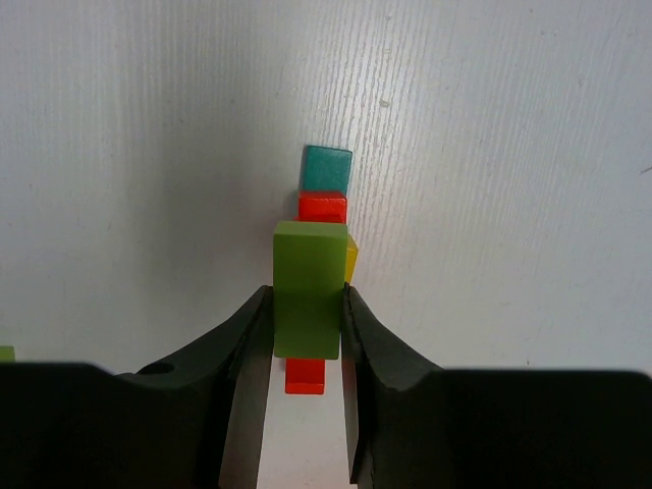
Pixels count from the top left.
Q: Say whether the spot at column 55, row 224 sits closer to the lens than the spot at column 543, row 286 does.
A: Yes
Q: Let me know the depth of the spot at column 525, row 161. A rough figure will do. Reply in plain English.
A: 0.24 metres or so.
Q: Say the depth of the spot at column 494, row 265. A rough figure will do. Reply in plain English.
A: Its depth is about 0.26 metres.
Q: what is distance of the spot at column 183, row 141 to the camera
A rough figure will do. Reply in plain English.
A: Looks like 0.22 metres.
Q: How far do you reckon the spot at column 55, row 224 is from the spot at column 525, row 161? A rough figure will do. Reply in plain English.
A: 0.28 metres
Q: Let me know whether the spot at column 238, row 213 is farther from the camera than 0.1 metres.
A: Yes
